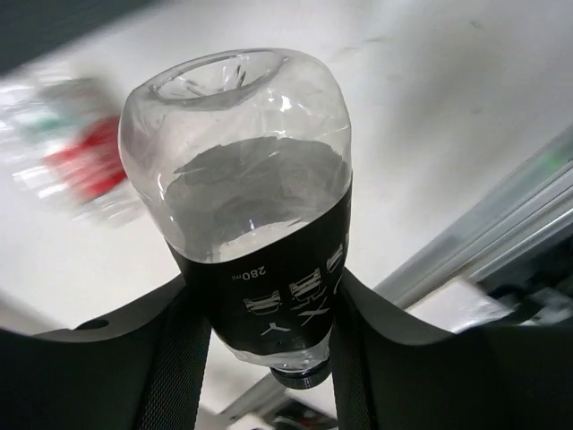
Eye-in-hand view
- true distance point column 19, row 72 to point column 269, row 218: 36 centimetres
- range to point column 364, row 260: 34 centimetres
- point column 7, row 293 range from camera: 78 centimetres
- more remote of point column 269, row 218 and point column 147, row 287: Point column 147, row 287
